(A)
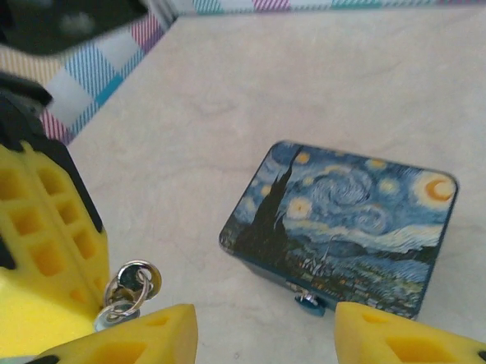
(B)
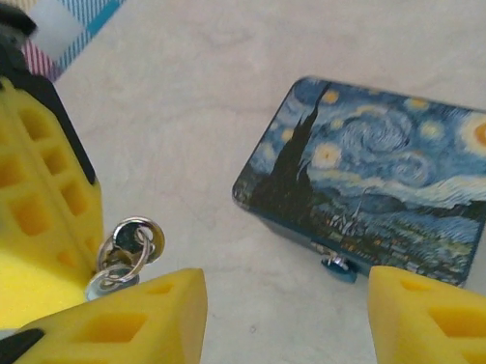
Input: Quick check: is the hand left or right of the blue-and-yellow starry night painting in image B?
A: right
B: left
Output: B
